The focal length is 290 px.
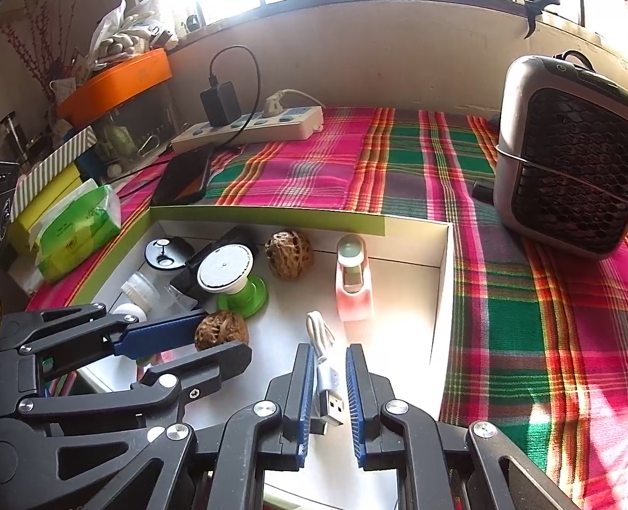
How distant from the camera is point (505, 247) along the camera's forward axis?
167 mm

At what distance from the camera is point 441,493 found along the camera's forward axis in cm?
3.9

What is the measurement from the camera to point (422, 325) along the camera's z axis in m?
0.14

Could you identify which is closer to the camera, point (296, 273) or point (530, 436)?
point (530, 436)

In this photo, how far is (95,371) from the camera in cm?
15.2

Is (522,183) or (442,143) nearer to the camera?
(522,183)

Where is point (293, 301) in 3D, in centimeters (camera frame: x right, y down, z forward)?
(-1.2, 2.7, 16.6)

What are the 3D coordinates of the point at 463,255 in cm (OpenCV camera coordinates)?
(9.8, -0.1, 17.0)

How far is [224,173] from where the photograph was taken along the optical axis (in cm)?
31.7

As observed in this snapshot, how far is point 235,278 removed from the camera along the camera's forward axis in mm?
144

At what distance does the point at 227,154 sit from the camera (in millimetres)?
361

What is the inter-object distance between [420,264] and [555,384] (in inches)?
4.31

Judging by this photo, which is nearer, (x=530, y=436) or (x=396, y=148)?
(x=530, y=436)

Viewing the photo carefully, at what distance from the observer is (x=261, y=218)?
18.7 cm

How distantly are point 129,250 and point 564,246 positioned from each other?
340 millimetres

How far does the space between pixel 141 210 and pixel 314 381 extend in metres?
0.32

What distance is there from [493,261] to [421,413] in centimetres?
13.5
